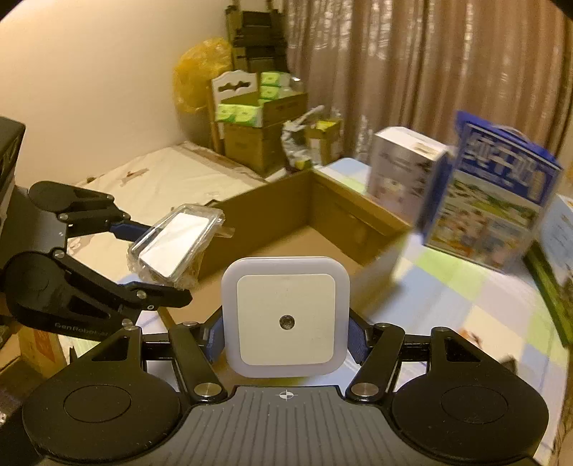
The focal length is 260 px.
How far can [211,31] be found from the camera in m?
1.247

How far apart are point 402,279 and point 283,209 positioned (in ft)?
0.806

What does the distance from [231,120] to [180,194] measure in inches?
16.50

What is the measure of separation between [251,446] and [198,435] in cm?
1.1

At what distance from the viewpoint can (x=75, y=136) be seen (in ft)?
3.524

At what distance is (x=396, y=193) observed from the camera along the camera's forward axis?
1.698 feet

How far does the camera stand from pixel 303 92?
1309mm

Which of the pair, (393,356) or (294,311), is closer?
(393,356)

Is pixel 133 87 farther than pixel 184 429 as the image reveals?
Yes

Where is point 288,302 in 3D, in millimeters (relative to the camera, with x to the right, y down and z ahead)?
(1, 23, 111)

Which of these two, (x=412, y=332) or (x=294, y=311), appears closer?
(x=294, y=311)

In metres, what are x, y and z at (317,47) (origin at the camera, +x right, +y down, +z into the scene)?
(0.211, -1.348, 1.429)

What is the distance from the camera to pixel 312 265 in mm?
114

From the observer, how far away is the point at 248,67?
1.505 meters

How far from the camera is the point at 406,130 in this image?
1.611 feet

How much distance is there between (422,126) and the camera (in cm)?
125.2

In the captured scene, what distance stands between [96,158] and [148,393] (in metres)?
1.721
